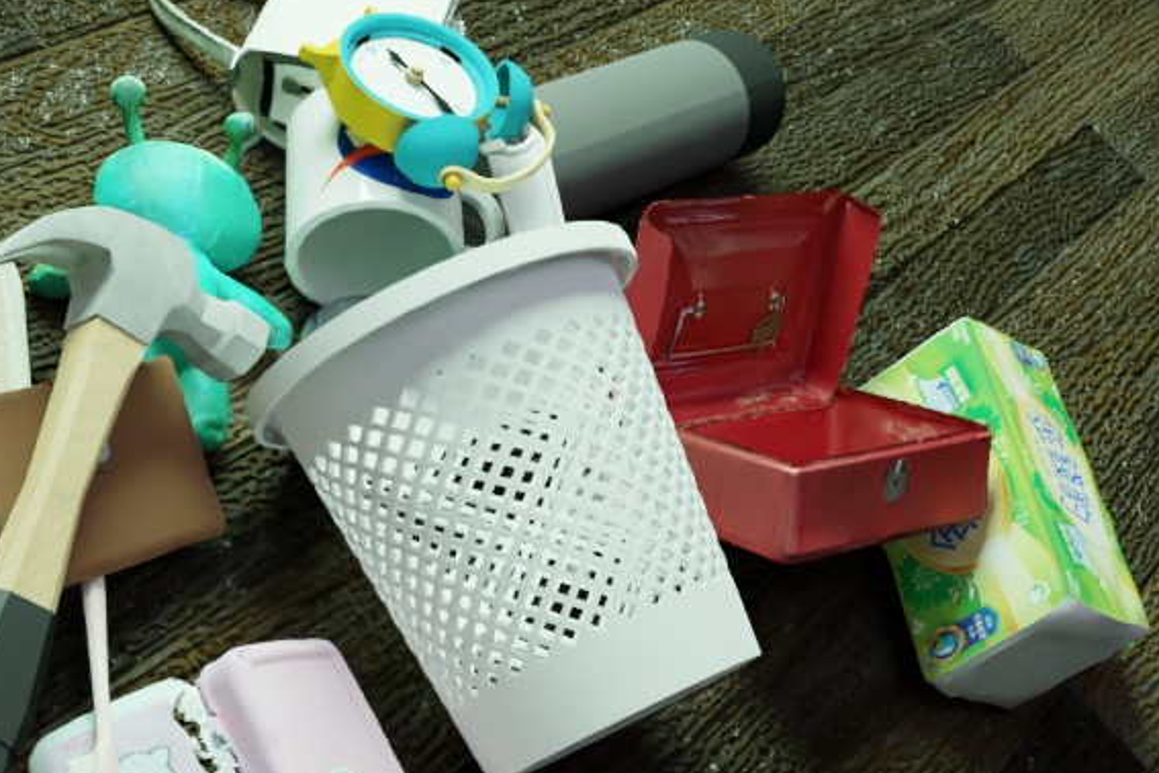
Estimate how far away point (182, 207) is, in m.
0.88
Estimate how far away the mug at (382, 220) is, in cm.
99.2
